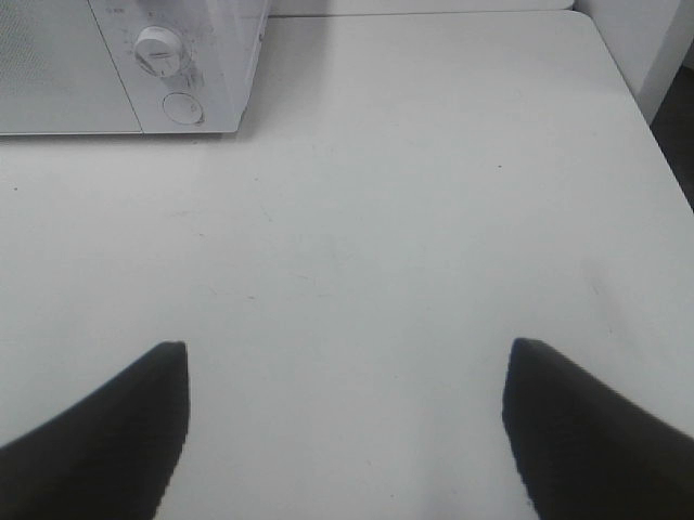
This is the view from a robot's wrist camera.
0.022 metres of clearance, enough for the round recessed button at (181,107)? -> no
